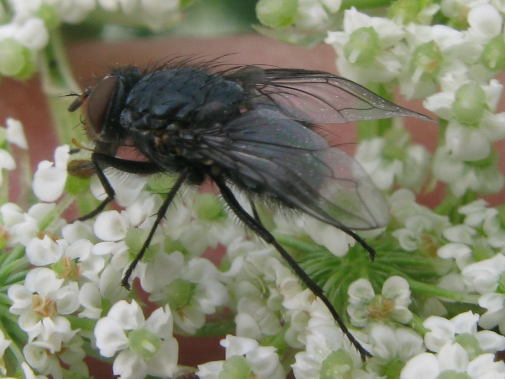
sensor-to-fly @ (240, 142) distance - 3.8 cm
